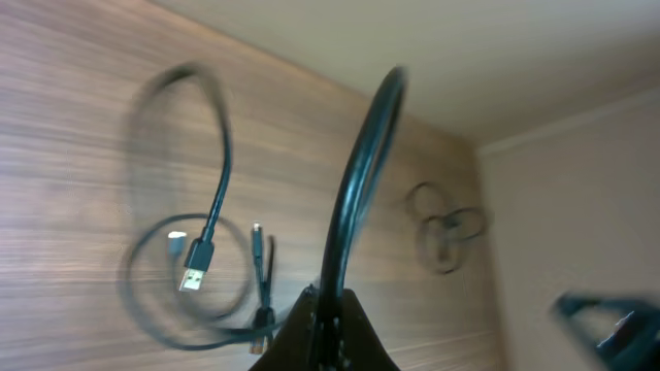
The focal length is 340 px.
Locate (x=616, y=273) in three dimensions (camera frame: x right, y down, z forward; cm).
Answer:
(61.1, 18.7, 70.8)

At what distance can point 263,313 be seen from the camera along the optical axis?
0.46m

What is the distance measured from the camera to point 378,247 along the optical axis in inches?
25.18

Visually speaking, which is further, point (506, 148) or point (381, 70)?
point (506, 148)

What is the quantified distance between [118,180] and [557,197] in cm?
91.5

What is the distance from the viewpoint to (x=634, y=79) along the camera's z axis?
0.70m

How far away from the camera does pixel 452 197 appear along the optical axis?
0.85m

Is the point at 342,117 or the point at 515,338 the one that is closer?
the point at 342,117

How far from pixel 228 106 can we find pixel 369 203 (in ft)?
1.03

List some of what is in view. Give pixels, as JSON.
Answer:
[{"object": "USB plug", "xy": [193, 277]}]

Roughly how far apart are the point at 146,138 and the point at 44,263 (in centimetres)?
17.5

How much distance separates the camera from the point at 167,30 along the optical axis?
0.48 metres

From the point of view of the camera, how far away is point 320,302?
0.09 metres

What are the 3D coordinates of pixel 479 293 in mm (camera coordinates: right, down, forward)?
(362, 261, 813)

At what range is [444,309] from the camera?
71.8 cm

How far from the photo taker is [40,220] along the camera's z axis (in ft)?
1.12

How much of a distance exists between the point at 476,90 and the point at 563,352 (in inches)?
24.71

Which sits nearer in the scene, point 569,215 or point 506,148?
point 569,215
